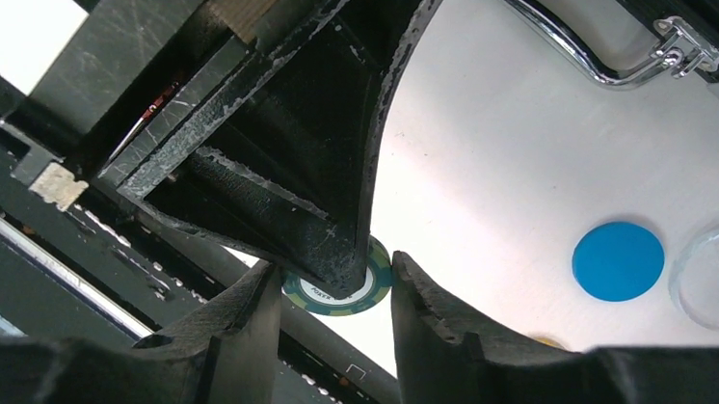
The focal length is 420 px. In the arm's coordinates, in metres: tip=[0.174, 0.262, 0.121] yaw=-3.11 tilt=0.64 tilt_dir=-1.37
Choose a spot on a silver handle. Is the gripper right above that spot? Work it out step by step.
Silver handle: pixel (683, 52)
Going straight down, the gripper lands at: (338, 258)
Offset right in the picture ≈ 0.151 m
Offset up in the picture ≈ 0.076 m
Picture right, in the arm's axes = (cos(yaw), sin(yaw)) = (cos(-3.11), sin(-3.11)) = (-1.000, -0.032)
Picture up, in the arm's axes = (-sin(yaw), cos(yaw)) = (0.032, -1.000)
Move = offset right × picture right + offset up × picture up = 0.151 × (-1.000, -0.032) + 0.076 × (0.032, -1.000) = (-0.149, -0.081) m
New position = tip + move = (0.174, 0.262) + (-0.149, -0.081) = (0.025, 0.181) m
Length of the move = √((-0.149)² + (-0.081)²) = 0.170 m
Lined up (within 0.02 m)? 0.170 ≥ 0.02, so no
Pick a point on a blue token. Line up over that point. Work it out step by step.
Blue token: pixel (619, 258)
Going straight down, the gripper lands at: (338, 258)
Offset right in the picture ≈ 0.156 m
Offset up in the picture ≈ -0.038 m
Picture right, in the arm's axes = (cos(yaw), sin(yaw)) = (cos(-3.11), sin(-3.11)) = (-1.000, -0.032)
Picture up, in the arm's axes = (-sin(yaw), cos(yaw)) = (0.032, -1.000)
Move = offset right × picture right + offset up × picture up = 0.156 × (-1.000, -0.032) + (-0.038) × (0.032, -1.000) = (-0.157, 0.033) m
New position = tip + move = (0.174, 0.262) + (-0.157, 0.033) = (0.017, 0.295) m
Length of the move = √((-0.157)² + 0.033²) = 0.160 m
Lined up before the move (within 0.02 m)? 0.160 ≥ 0.02, so no
